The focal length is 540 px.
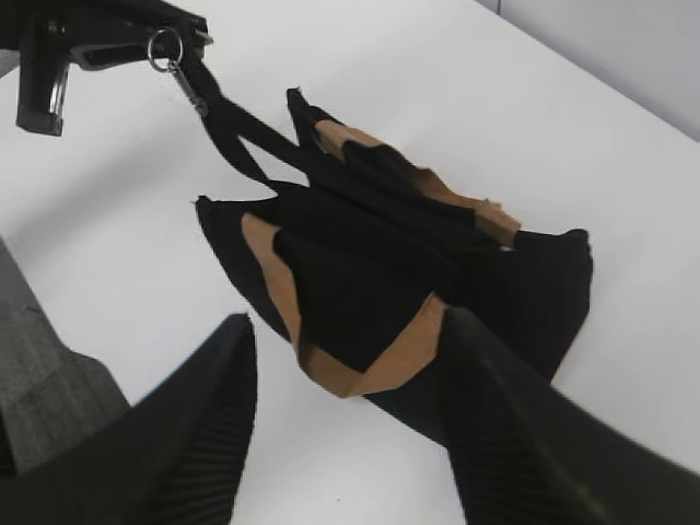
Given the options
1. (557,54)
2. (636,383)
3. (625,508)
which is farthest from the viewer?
(557,54)

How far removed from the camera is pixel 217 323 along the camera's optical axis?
52.3cm

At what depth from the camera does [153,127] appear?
2.158 ft

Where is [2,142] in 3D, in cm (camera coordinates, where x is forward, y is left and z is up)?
(72.3, 46.7, 13.3)

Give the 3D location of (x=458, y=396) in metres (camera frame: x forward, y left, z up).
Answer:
(0.102, -0.020, -0.029)

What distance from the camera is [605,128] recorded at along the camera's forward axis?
1.635 feet

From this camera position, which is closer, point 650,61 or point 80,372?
point 650,61

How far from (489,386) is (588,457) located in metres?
0.02

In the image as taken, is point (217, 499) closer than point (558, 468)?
No

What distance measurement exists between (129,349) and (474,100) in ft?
1.41

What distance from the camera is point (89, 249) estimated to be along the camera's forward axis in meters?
0.61

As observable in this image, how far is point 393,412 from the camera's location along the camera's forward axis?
429 millimetres

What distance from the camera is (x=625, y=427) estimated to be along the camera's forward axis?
398 millimetres

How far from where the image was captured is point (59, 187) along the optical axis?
660mm

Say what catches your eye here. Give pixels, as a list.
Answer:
- bag (383,284)

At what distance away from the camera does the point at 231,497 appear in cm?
10.0

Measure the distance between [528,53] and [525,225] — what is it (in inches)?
7.79

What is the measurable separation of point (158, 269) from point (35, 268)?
0.16m
